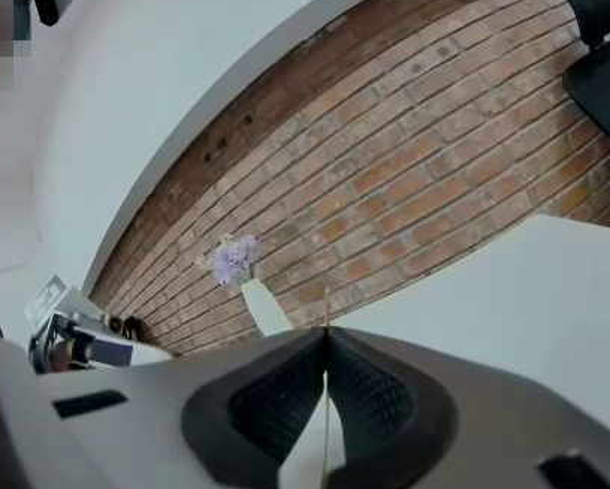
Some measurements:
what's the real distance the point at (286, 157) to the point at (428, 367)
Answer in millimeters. 604 mm
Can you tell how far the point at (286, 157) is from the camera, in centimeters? 59.6 cm
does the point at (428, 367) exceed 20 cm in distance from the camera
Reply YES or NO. NO
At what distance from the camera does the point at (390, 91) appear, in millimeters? 452 mm
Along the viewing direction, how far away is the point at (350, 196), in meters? 0.551 m
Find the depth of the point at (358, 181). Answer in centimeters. 53.5 cm
